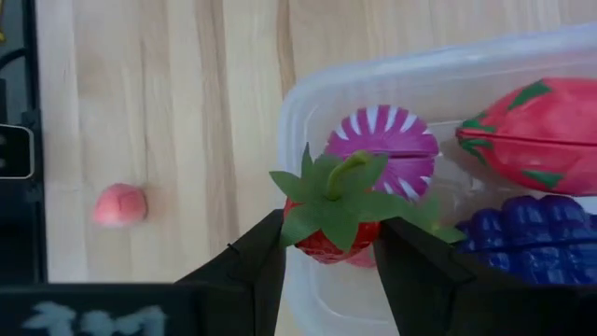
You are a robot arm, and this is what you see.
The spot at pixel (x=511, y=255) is 36mm above the table.
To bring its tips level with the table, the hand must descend 71mm.
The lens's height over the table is 178mm.
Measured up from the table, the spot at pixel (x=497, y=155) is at 36mm.
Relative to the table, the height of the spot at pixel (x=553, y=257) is 40mm.
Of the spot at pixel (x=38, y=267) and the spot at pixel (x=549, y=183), the spot at pixel (x=38, y=267) is lower.
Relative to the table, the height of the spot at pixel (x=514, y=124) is 40mm.
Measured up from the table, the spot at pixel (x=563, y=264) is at 40mm.
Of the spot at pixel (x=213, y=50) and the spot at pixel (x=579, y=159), the spot at pixel (x=579, y=159) is higher.
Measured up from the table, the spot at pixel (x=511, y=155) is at 39mm.
